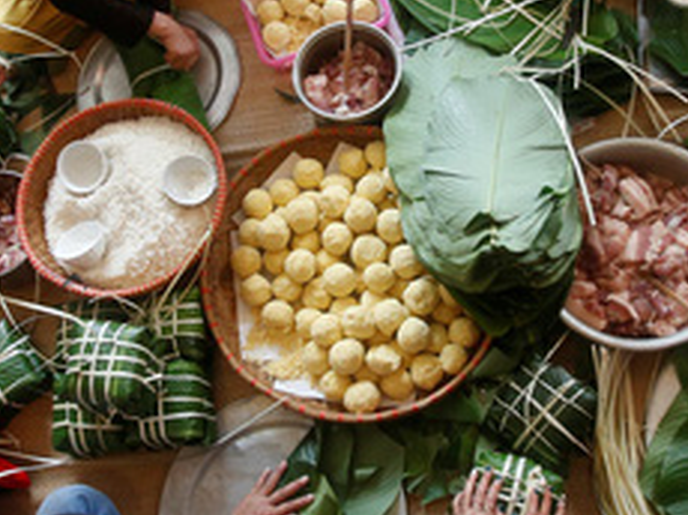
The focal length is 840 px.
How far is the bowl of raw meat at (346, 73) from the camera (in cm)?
235.0
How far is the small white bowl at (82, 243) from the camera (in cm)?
224.6
